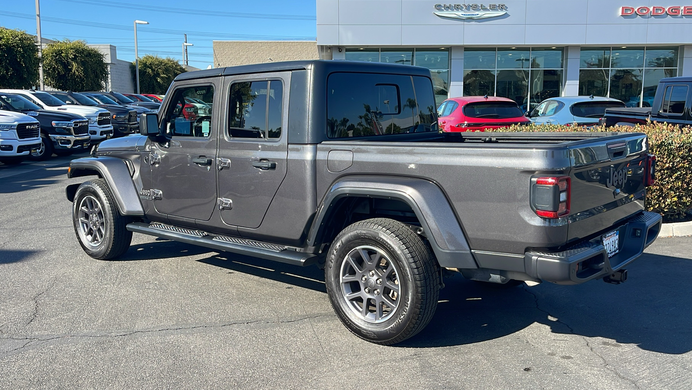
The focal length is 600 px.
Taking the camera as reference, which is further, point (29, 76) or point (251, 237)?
point (29, 76)

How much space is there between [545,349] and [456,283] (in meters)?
1.57

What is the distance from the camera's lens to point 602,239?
393 centimetres

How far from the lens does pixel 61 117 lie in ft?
54.5

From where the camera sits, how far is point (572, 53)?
1048 inches

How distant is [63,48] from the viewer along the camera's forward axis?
33.3 m

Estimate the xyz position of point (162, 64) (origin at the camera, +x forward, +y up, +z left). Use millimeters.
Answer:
(53341, 11607, 16283)

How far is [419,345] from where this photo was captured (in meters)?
4.18

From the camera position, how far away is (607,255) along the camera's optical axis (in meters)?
3.89

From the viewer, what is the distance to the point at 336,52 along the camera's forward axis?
1067 inches

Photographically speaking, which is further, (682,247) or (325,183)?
(682,247)

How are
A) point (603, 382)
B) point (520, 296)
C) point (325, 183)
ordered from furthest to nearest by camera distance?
1. point (520, 296)
2. point (325, 183)
3. point (603, 382)

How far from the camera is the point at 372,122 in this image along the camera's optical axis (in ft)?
16.1

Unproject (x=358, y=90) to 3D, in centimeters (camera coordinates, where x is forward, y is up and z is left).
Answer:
(482, 84, -10)

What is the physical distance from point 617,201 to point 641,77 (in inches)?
1023

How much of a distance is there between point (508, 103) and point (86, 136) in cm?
1160

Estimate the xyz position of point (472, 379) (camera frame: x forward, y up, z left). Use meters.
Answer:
(3.65, -1.13, -0.78)

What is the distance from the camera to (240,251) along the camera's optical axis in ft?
16.1

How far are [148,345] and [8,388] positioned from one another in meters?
0.90

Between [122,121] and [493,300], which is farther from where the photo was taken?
[122,121]

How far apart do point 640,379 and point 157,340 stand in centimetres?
324

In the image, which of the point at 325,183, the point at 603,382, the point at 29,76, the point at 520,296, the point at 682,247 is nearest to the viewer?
the point at 603,382

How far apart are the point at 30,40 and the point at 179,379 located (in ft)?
89.8
